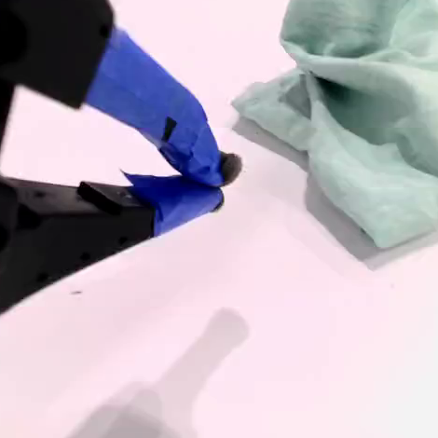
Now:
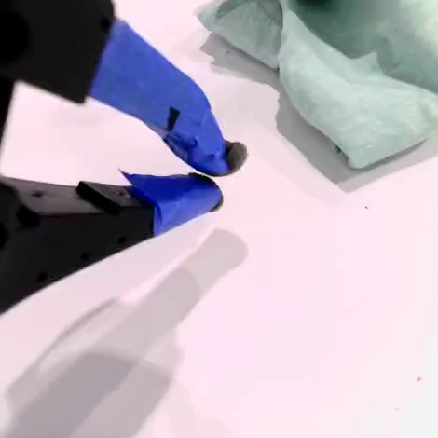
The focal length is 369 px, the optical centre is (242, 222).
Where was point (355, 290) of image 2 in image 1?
[385, 368]
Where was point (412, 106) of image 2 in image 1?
[430, 196]
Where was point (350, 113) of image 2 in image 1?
[374, 201]
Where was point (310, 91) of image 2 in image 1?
[337, 180]
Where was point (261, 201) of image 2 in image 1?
[292, 276]
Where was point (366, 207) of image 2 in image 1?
[391, 286]
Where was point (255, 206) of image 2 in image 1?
[287, 281]
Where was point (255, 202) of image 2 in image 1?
[287, 277]
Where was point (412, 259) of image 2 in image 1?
[437, 340]
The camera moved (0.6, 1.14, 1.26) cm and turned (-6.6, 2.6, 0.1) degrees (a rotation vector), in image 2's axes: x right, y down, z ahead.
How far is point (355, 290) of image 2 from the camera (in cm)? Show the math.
In image 1: (385, 368)
Lens distortion: small
Without the rotation = (385, 368) rotated by (6.6, -2.6, -0.1) degrees = (361, 319)
Parallax in y = 319 - 290 = 29 px
Pixels from centre = 319 - 222 = 97 px
Depth = (focal length × move down - pixels from centre × move ahead) / parallax = (369 × 1.14 - 97 × 1.26) / 29 = (420.66 - 122.22) / 29 = 298.44 / 29 = 10.3 cm
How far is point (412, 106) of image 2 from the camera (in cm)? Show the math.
In image 1: (430, 196)
Lens distortion: small
Without the rotation = (430, 196) rotated by (6.6, -2.6, -0.1) degrees = (412, 153)
Parallax in y = 153 - 106 = 47 px
Pixels from centre = 153 - 222 = -69 px
Depth = (focal length × move down - pixels from centre × move ahead) / parallax = (369 × 1.14 - (-69) × 1.26) / 47 = (420.66 - (-86.94)) / 47 = 507.6 / 47 = 10.8 cm
